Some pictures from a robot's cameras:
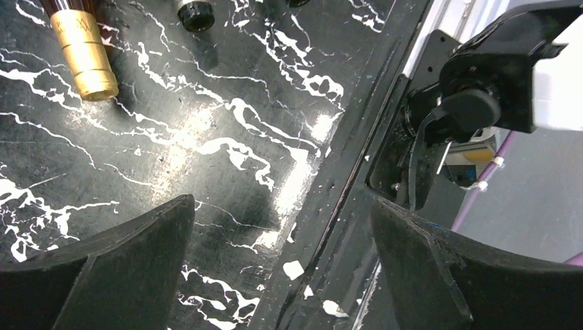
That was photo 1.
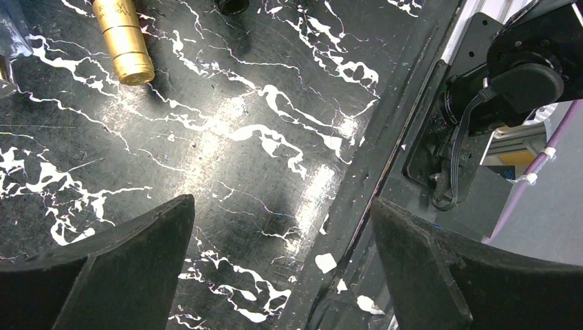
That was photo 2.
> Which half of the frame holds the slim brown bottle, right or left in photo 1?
left
